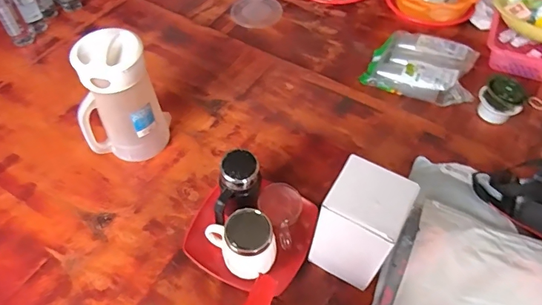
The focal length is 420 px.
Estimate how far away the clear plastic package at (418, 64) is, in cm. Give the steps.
Edges: (365, 70), (472, 98)
True size ≈ 26.3 cm
Size in pixels = √((472 - 365)² + (98 - 70)²) = 111 px
Depth = focal length × true size / size in pixels = 420 × 26.3 / 111 = 99.5 cm
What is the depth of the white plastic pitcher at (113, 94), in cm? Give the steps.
Edges: (92, 31), (143, 161)
True size ≈ 27.2 cm
Size in pixels = √((143 - 92)² + (161 - 31)²) = 140 px
Depth = focal length × true size / size in pixels = 420 × 27.2 / 140 = 81.6 cm
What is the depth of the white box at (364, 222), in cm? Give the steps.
Edges: (387, 169), (333, 276)
True size ≈ 19.0 cm
Size in pixels = √((387 - 333)² + (276 - 169)²) = 120 px
Depth = focal length × true size / size in pixels = 420 × 19.0 / 120 = 66.5 cm
